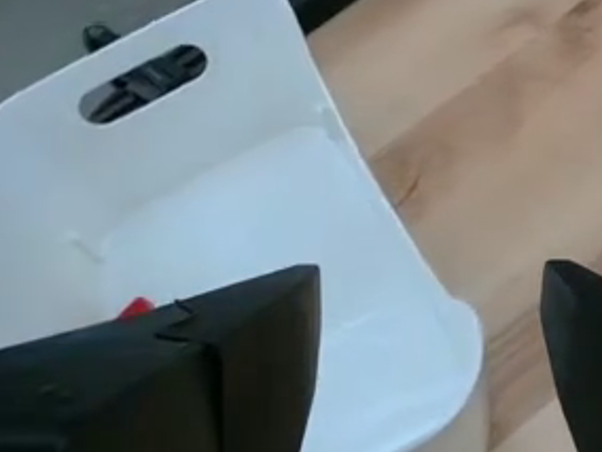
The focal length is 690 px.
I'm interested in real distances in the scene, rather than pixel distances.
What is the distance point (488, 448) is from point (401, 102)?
165mm

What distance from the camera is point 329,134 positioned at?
0.321 m

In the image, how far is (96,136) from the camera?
12.03 inches

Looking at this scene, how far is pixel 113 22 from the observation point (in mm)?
1989

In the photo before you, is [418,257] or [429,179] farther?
[429,179]

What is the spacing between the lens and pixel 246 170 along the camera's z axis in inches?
13.04

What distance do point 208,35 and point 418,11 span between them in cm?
12.7

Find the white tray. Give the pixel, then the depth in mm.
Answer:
[234, 213], 321 mm

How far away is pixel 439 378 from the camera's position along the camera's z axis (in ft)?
0.816

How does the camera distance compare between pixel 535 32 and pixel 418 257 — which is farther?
pixel 535 32

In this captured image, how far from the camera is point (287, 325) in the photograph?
3.44 inches

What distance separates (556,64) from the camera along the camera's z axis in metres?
0.304

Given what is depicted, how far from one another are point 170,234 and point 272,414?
0.838ft

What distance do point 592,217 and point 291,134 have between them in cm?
14.2

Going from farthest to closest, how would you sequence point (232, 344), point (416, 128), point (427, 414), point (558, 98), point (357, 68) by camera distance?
1. point (357, 68)
2. point (416, 128)
3. point (558, 98)
4. point (427, 414)
5. point (232, 344)

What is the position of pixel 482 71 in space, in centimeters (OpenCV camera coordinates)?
(8.7, -7.4, 31.7)

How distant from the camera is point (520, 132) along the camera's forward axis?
292 millimetres

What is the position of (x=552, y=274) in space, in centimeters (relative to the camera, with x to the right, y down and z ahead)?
(3.7, 0.7, 9.8)
